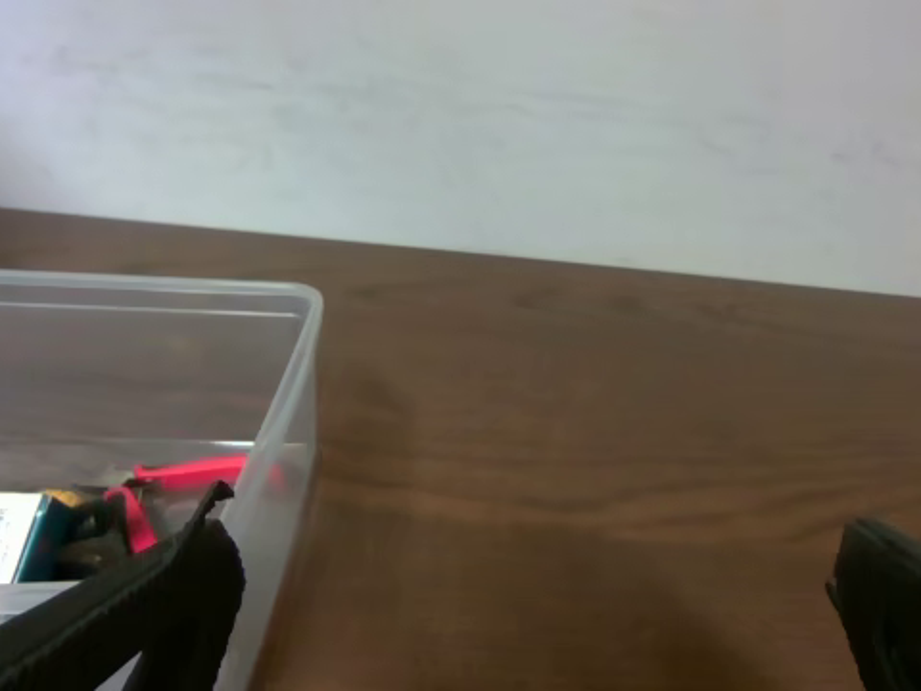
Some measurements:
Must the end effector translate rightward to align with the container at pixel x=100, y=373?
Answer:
no
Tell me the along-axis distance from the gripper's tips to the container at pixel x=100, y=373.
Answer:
Still 22.3 centimeters.
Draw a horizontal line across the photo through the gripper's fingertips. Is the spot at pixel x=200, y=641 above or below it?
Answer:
The spot at pixel x=200, y=641 appears below the gripper's fingertips in the photo.
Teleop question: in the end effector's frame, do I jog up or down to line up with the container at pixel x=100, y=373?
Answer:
It's down in the gripper's frame.
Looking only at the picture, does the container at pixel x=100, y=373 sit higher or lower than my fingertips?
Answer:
The container at pixel x=100, y=373 is higher in the picture.
